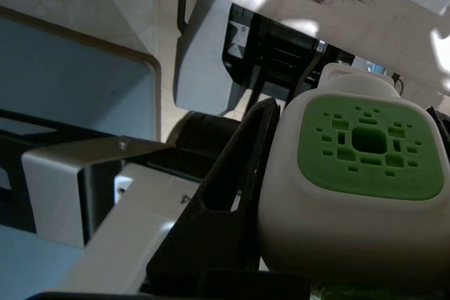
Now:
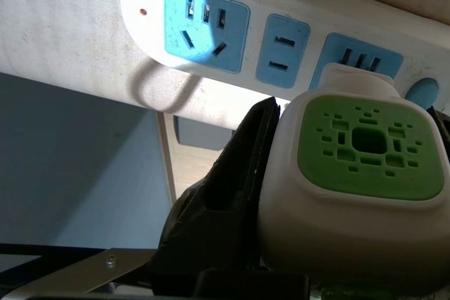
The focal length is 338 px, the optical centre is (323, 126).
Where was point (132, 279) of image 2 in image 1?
[140, 159]
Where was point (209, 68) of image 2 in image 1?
out of view
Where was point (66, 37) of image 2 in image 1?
out of view
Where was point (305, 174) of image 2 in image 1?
on the gripper
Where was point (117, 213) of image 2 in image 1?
hidden
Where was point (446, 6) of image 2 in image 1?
out of view
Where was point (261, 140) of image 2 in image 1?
on the gripper
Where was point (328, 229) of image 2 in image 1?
moved
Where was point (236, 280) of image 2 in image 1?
on the gripper
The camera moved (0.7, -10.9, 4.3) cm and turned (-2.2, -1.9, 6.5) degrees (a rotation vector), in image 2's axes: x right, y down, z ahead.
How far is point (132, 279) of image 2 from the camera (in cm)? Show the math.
In image 1: (140, 159)
Lens distortion: small
Corrected for the turn = (140, 159) rotated by (2.2, 1.9, -6.5) degrees = (159, 165)
Parallax in y = 165 − 279 = -114 px
Pixels from centre = 165 − 126 = 39 px
Depth = (focal length × move down − pixels from centre × move ahead) / parallax = (338 × (-10.9) − 39 × 4.3) / (-114) = (-3684.2 − 167.7) / (-114) = -3851.9 / (-114) = 33.8 cm
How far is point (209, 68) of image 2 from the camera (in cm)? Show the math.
In image 1: out of view, so can't triangulate
Depth by eye ≈ 15.9 cm
